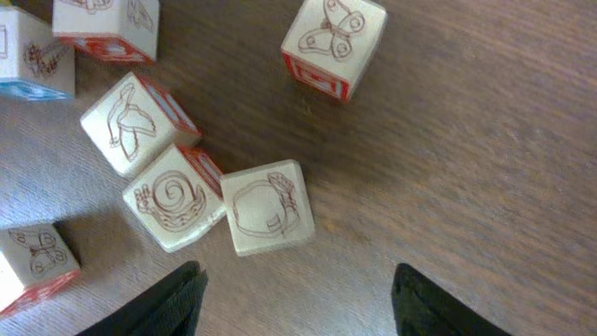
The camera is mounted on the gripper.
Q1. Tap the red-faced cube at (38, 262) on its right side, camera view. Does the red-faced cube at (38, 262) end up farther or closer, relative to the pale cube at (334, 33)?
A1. Farther

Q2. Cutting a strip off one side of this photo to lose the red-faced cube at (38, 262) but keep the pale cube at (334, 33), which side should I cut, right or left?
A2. Left

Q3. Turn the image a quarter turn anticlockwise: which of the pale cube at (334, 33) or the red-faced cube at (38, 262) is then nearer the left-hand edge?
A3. The pale cube

